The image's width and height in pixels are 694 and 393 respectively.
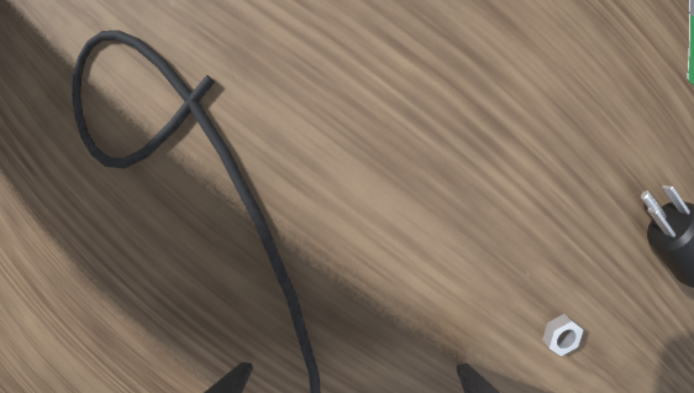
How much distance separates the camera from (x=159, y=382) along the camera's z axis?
0.169 metres

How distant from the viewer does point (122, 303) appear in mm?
163

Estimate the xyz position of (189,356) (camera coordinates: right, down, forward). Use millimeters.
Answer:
(-80, 79, 164)

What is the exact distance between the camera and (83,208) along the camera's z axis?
157mm

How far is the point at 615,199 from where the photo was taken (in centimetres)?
13.7

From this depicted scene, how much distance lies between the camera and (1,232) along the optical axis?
0.166 meters

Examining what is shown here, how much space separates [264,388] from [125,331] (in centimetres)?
8.0

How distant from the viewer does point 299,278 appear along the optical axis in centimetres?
15.3

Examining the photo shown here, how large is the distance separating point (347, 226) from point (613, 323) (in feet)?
0.463

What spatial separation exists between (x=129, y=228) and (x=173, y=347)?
63 millimetres

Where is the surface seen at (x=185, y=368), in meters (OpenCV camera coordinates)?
(-0.084, 0.087, 0.166)

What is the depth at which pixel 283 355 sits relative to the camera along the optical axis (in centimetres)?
15.9

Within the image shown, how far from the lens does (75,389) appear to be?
0.586 ft
